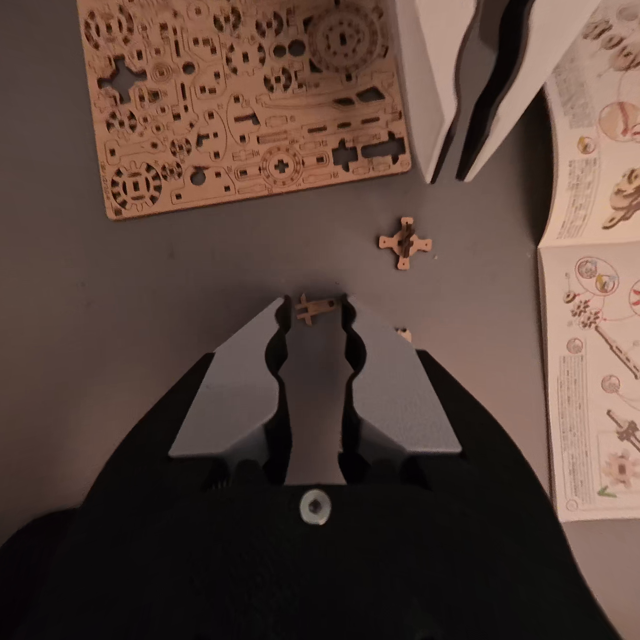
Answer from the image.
Prompt: How far from the camera would you say pixel (166, 60) is, in cm? Digits only.
Response: 16

Prompt: Could you work out the distance between pixel (492, 257) and pixel (271, 262), in cm? Digits only.
Response: 13

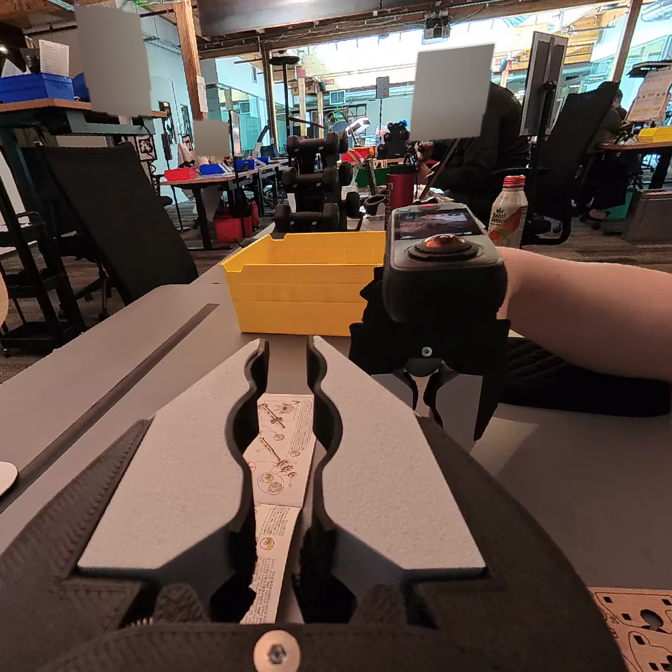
Prompt: How far from the camera would you say pixel (14, 338) is, in cm? Digits only.
Response: 206

Prompt: Could you work out the distance between pixel (649, 184) and pixel (14, 338), in cm? Digits only.
Response: 573

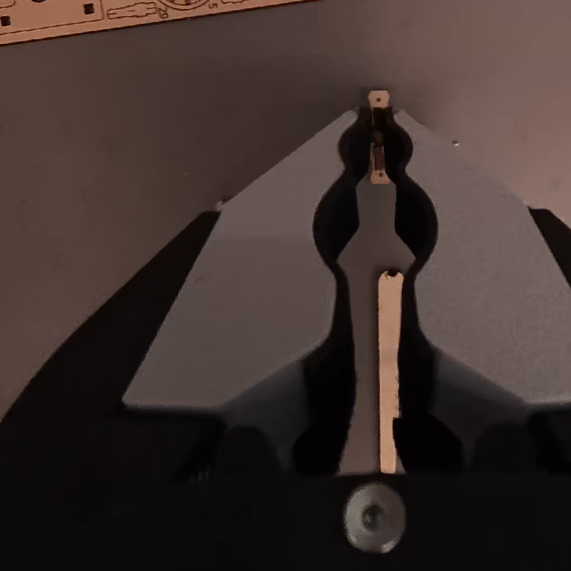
Prompt: How far from the camera would you say pixel (289, 88) is, in cm? Digits only.
Response: 16

Prompt: Could you work out the distance between pixel (562, 59) and pixel (269, 132), in cm? Digits only.
Response: 10

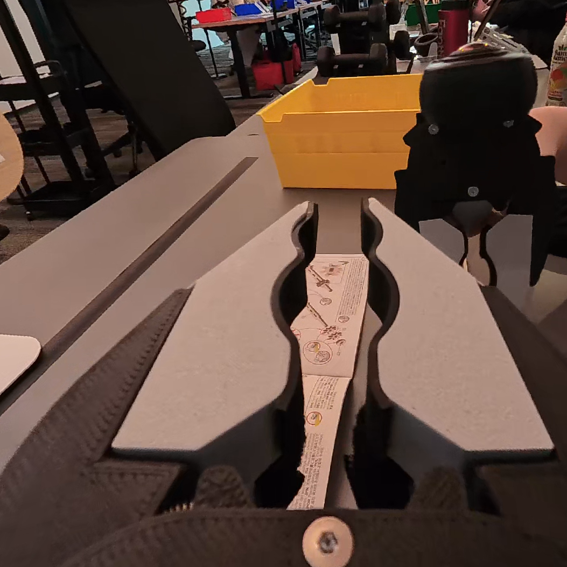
Prompt: How far from the camera would you say pixel (282, 463) is, in cm? Digits only.
Response: 24

Prompt: Could you work out the distance between pixel (312, 440) and pixel (406, 231), in cm? Digits only.
Response: 17

